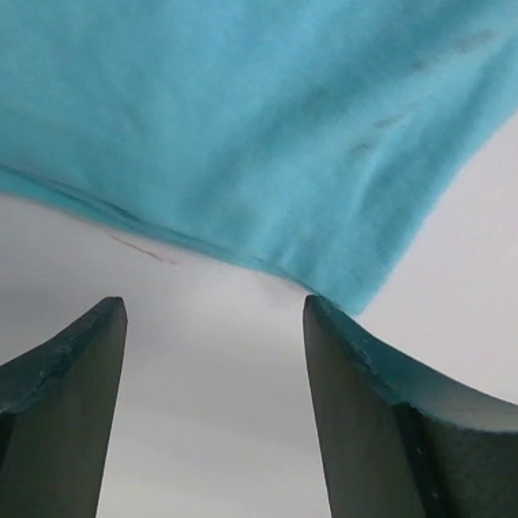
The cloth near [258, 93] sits 6 centimetres from the gripper's fingertips.
